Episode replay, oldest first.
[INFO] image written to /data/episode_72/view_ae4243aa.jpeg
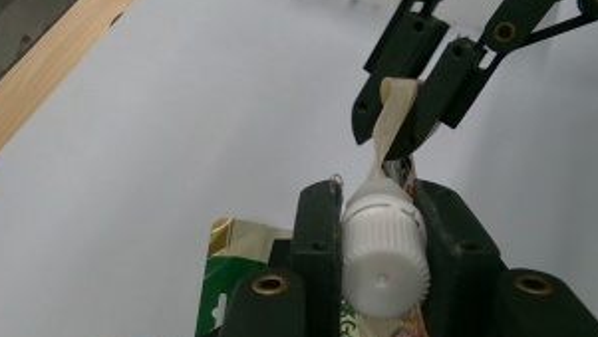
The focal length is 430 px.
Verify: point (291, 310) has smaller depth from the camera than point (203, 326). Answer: Yes
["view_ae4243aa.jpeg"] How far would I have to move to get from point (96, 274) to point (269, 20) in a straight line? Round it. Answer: Roughly 0.27 metres
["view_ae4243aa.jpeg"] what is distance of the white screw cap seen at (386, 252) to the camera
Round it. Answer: Roughly 0.08 metres
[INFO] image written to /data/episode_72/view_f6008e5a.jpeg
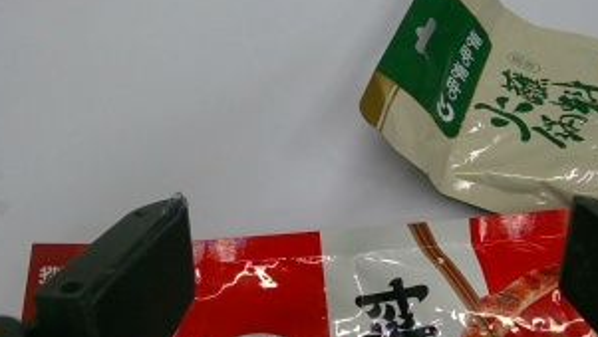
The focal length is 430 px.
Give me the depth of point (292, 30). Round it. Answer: Roughly 0.24 metres
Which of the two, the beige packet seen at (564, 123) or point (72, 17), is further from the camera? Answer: Point (72, 17)
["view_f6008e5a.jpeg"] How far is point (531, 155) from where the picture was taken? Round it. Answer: Roughly 0.18 metres
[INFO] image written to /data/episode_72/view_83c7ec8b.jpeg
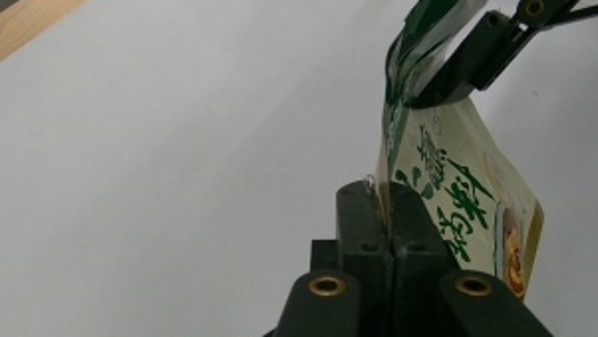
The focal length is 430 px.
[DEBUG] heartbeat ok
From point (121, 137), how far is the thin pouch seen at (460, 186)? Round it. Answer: Roughly 0.22 metres
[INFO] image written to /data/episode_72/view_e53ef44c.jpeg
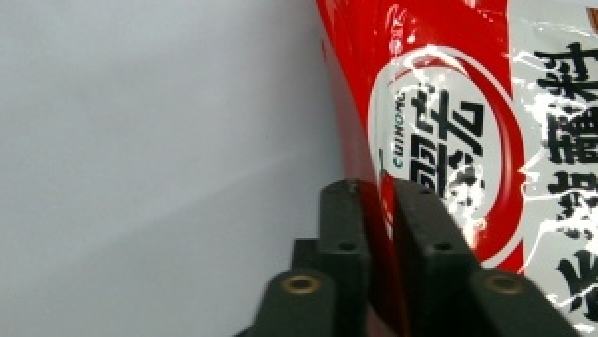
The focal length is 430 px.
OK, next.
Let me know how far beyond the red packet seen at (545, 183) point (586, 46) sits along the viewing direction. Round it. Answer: Roughly 0.02 metres
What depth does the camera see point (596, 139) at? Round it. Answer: Roughly 0.15 metres
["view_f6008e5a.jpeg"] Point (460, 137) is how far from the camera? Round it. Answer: Roughly 0.19 metres
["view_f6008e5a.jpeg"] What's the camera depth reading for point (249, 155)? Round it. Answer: Roughly 0.20 metres
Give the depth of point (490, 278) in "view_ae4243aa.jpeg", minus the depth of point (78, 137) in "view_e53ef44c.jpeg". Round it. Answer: -0.08 metres
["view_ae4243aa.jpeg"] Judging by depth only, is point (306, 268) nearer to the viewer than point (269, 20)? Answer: Yes
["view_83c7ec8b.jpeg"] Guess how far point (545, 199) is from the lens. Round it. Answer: Roughly 0.24 metres
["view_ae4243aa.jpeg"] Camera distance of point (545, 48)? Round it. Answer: Roughly 0.36 metres
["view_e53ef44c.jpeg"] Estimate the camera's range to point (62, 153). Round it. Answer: Roughly 0.14 metres
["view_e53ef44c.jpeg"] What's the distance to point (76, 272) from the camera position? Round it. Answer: Roughly 0.13 metres
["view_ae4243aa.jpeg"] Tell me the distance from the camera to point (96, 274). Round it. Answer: Roughly 0.31 metres
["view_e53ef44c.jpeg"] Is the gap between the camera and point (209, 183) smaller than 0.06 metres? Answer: No
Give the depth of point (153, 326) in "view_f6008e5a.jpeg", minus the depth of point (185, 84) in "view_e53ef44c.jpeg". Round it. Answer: -0.08 metres
